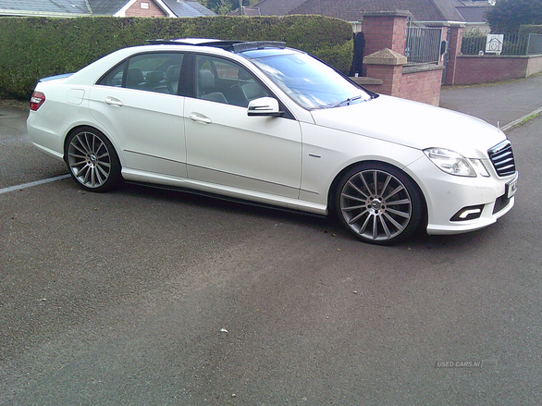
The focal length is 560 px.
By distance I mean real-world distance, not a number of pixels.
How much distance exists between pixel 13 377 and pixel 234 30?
10643 mm

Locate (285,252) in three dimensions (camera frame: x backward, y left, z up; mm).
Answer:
(-5038, -129, -440)

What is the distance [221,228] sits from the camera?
5611 mm

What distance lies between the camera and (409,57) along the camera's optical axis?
45.6ft

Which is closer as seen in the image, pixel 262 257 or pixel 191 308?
pixel 191 308

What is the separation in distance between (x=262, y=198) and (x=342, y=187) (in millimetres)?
865

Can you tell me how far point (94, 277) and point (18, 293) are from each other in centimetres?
56

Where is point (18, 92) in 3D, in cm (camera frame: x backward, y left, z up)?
(-1493, 669, 292)

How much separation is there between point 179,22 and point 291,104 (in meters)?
8.92

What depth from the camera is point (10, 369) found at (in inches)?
132

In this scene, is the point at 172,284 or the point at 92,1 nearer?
the point at 172,284

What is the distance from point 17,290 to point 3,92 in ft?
42.1

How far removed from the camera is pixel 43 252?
16.4 feet

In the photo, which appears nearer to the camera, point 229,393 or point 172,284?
point 229,393

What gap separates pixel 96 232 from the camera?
5498mm

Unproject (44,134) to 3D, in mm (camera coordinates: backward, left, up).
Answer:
(-6834, 2749, 832)

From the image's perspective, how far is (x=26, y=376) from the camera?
327 centimetres

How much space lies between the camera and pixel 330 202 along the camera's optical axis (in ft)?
17.6

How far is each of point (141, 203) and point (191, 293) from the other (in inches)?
96.0

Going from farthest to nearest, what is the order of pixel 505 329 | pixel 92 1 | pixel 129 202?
pixel 92 1 > pixel 129 202 > pixel 505 329

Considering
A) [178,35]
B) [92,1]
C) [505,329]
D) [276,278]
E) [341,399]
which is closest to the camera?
[341,399]

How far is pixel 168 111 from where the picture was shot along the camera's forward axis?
592 cm

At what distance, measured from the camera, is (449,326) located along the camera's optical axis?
12.5ft
